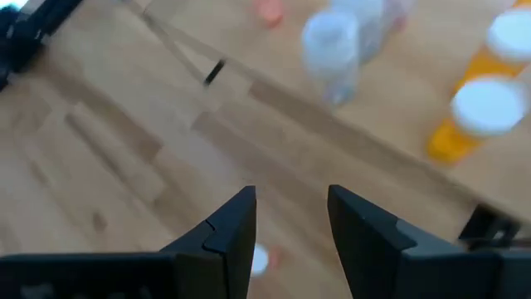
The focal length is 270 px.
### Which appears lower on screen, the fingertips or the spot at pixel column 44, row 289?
In the camera image, the spot at pixel column 44, row 289 appears lower than the fingertips.

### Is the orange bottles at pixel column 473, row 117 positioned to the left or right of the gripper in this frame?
Easy: right.

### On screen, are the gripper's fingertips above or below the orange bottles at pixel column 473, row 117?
In the camera image, the gripper's fingertips are below the orange bottles at pixel column 473, row 117.

